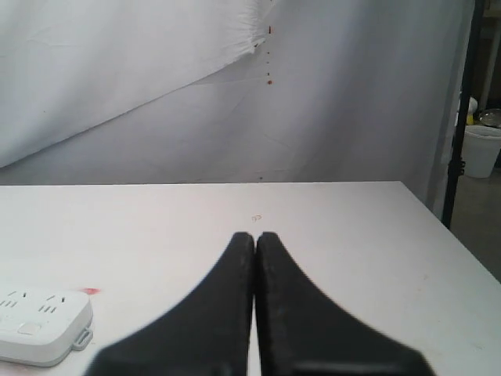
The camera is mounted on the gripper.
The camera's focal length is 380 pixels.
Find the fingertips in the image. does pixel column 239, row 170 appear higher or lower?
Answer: higher
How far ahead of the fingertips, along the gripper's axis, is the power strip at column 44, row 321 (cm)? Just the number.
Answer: 18.6
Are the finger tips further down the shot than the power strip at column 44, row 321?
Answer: no
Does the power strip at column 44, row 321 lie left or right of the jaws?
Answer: left
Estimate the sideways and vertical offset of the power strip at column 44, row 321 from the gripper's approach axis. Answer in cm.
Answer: 18.6 left and 17.7 down
